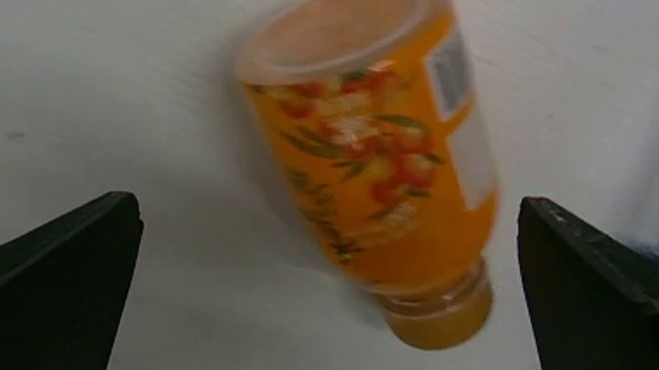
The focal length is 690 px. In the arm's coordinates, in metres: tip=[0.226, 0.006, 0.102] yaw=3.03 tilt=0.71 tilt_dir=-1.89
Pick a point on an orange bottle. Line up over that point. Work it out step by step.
Orange bottle: at (355, 77)
Where the gripper would land: (309, 178)
Gap right in the picture ≈ 0.011 m
Gap up in the picture ≈ 0.027 m
Picture right, in the arm's axes = (cos(yaw), sin(yaw)) = (cos(3.03), sin(3.03)) = (-0.994, 0.111)
Picture up, in the arm's axes = (-sin(yaw), cos(yaw)) = (-0.111, -0.994)
Move = gap right × picture right + gap up × picture up = 0.011 × (-0.994, 0.111) + 0.027 × (-0.111, -0.994) = (-0.014, -0.026) m
Target = tip + move = (0.226, 0.006) + (-0.014, -0.026) = (0.212, -0.020) m
Length of the move = √((-0.014)² + (-0.026)²) = 0.030 m
Lined up to begin with (within 0.02 m)? 0.030 ≥ 0.02, so no
